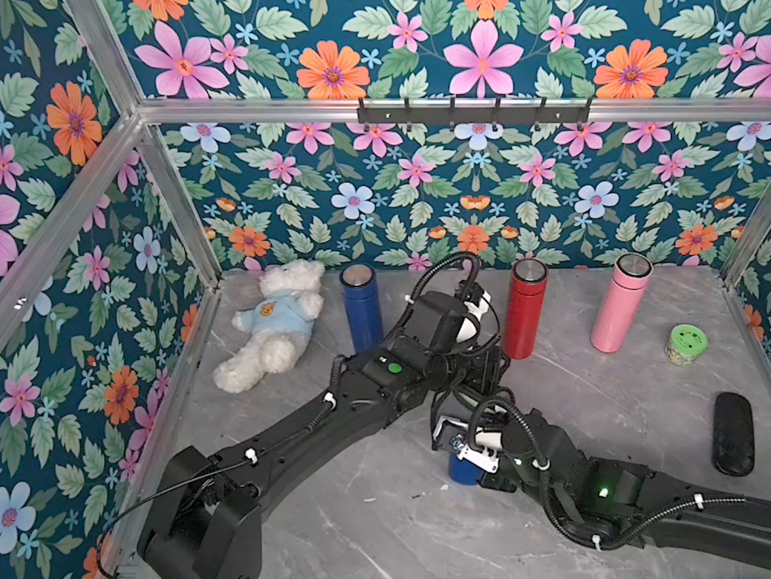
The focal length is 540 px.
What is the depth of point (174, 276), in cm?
113.0
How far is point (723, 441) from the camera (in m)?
0.937
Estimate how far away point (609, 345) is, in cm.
109.2
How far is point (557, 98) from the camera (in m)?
0.951
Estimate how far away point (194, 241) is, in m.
1.166
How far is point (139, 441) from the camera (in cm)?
99.5
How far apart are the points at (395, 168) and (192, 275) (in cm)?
52.9
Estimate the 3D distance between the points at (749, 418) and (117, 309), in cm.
112.3
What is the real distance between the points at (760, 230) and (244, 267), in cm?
113.8
